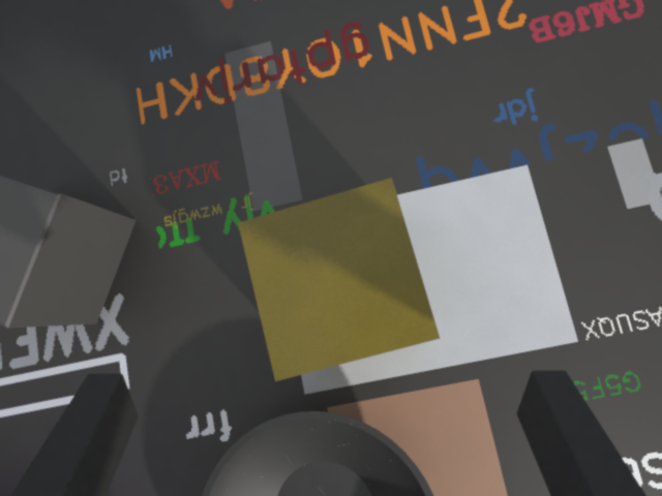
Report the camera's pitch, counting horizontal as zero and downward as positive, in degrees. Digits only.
79

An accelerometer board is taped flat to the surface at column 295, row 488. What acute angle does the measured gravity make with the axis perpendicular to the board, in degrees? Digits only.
0

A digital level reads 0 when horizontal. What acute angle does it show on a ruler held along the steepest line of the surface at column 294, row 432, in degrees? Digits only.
48

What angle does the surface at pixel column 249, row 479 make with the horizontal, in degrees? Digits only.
44

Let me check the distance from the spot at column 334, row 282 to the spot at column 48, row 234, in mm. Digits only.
99

